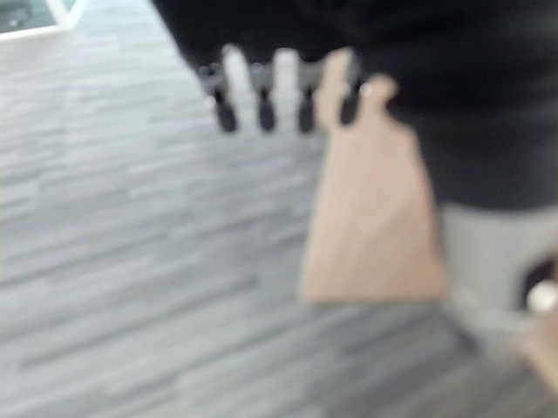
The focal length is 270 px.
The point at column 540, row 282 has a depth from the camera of 110 mm.
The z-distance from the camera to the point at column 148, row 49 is 1162 mm.
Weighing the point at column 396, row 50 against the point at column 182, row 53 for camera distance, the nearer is the point at column 396, row 50.
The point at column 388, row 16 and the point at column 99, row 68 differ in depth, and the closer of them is the point at column 388, row 16.
